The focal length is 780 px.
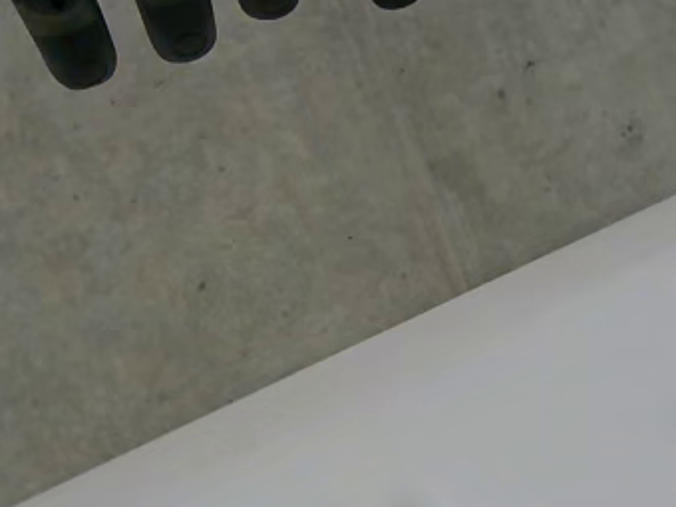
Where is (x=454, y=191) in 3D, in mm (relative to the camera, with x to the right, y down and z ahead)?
(105, -54, 695)

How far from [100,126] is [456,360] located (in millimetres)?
332

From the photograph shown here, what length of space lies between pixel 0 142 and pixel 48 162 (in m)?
0.035

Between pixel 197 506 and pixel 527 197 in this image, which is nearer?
pixel 197 506

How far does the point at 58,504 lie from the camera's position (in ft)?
1.962

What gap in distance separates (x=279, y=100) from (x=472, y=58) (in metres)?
0.175

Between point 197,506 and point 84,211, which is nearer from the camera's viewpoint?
point 197,506

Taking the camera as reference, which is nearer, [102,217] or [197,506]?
[197,506]

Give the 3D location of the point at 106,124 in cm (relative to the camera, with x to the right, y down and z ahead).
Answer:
(-17.8, -10.0, 63.9)

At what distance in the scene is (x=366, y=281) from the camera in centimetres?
68.3

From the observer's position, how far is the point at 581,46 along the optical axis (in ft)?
2.337

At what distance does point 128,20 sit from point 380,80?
205 mm

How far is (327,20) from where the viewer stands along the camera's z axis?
668mm

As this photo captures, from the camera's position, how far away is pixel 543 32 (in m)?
0.704

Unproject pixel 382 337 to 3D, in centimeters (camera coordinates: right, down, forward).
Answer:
(4.0, 7.3, 67.4)

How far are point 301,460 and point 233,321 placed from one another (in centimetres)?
18.5

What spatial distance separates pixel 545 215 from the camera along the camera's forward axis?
2.337 feet

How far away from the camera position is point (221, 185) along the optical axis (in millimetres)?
657

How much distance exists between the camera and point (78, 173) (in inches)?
25.06

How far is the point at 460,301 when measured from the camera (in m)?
0.677

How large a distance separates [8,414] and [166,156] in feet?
0.779
